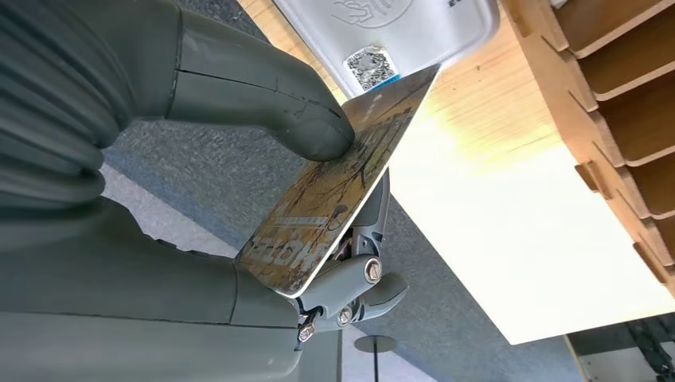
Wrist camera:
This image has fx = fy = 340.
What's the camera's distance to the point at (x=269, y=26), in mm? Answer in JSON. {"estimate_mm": 198}
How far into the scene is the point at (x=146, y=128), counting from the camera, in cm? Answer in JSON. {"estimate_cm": 121.1}
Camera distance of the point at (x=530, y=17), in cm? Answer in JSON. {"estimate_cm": 13.3}
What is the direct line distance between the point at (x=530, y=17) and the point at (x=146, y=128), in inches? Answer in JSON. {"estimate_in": 52.2}
